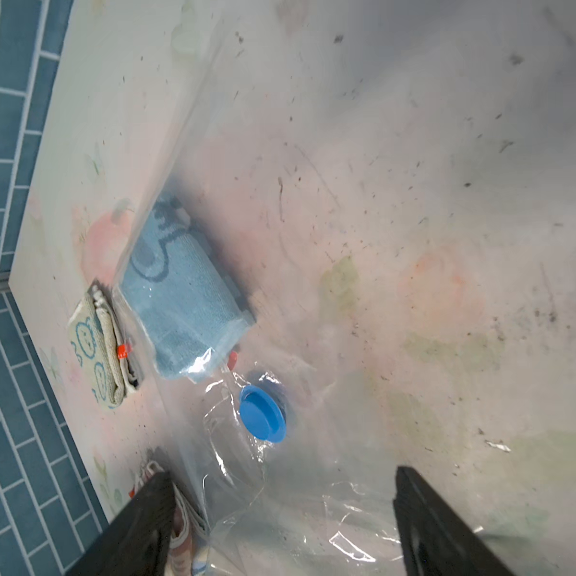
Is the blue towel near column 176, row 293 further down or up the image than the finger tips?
up
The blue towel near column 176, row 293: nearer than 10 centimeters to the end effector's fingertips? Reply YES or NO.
NO
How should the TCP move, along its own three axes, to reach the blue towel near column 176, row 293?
8.6 centimeters to the left, 3.0 centimeters down, 18.3 centimeters forward
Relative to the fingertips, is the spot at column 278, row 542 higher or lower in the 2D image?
lower
